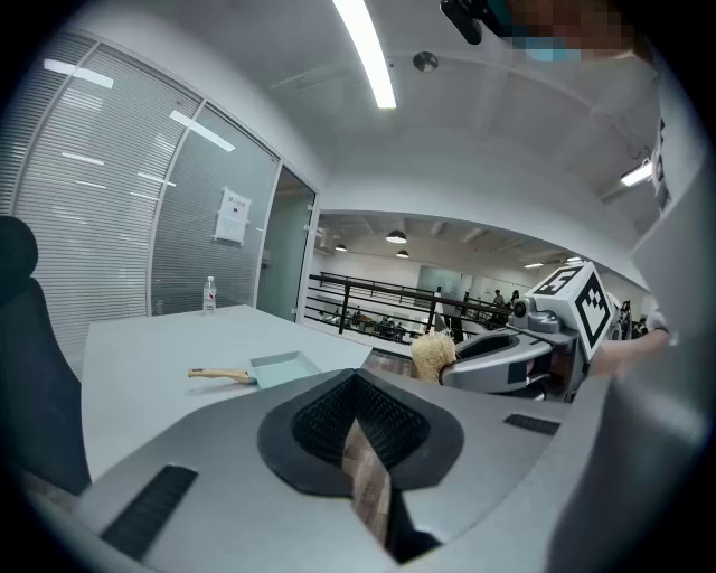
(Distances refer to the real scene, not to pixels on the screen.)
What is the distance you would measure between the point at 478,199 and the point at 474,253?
8.580ft

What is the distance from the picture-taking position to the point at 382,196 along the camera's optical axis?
2066 millimetres

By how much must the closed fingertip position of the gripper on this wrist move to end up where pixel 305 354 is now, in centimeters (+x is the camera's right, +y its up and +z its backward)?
(-18.9, -20.2, -48.1)

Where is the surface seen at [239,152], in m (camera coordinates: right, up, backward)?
(-1.001, 1.169, -1.073)

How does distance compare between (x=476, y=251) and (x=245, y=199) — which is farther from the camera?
(x=476, y=251)

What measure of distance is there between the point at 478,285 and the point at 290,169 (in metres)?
4.839

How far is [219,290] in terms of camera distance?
1.253 meters

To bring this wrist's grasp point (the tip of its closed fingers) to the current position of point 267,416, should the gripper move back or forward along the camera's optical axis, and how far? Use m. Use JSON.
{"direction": "back", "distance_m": 0.056}

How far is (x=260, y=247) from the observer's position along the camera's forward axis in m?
1.598

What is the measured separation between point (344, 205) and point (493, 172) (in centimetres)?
210.1

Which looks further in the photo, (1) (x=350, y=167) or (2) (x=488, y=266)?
(2) (x=488, y=266)

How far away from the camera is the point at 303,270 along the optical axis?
7.704ft

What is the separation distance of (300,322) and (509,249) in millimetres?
5256

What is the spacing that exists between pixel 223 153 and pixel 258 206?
596 millimetres

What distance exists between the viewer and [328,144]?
2110 mm

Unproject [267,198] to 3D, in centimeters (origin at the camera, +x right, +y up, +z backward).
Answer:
(-89.6, 90.7, -152.3)

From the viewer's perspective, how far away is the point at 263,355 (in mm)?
527

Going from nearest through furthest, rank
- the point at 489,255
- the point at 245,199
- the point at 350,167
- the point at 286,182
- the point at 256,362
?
1. the point at 256,362
2. the point at 245,199
3. the point at 286,182
4. the point at 350,167
5. the point at 489,255

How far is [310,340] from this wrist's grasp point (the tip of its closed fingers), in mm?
667

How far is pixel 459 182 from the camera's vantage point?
5.699 ft

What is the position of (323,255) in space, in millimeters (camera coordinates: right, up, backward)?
(-868, 860, -4691)

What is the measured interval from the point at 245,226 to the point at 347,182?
5.116 feet

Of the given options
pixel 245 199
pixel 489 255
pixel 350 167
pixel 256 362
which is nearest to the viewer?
pixel 256 362

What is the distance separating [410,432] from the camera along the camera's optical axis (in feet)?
0.197

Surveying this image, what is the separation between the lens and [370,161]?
6.872ft

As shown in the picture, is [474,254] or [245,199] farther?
[474,254]

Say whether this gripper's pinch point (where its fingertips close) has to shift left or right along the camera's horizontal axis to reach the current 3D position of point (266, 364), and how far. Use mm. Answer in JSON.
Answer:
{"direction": "left", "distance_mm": 290}
